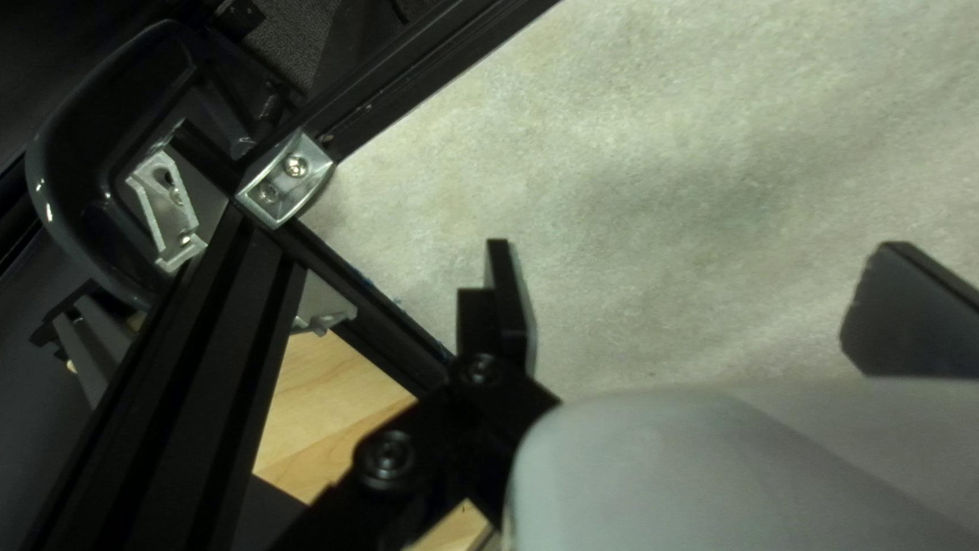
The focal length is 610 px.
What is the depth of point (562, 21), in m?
0.199
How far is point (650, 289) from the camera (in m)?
0.272
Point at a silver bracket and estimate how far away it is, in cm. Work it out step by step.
Location: (286, 178)
Edges: (251, 211), (318, 146)
Size in the image = sqrt((318 - 251)**2 + (211 - 146)**2) = 93 px
True size ~ 3.4 cm
Distance from the camera = focal length * true size / size in the image = 610 * 3.4 / 93 = 22.3 cm
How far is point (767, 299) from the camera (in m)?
0.277
